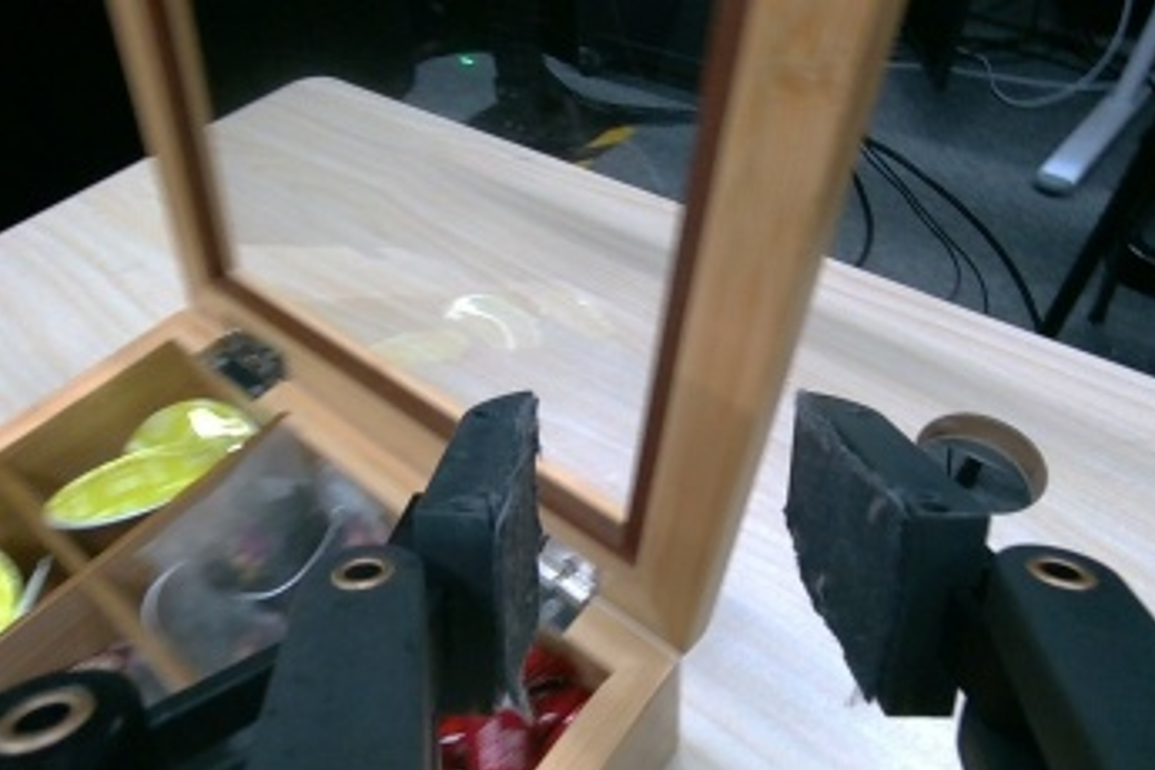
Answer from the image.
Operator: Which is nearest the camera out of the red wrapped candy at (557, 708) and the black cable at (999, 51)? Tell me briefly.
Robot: The red wrapped candy is nearer.
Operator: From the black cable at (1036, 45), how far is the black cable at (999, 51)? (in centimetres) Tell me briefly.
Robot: About 9.4 cm apart.
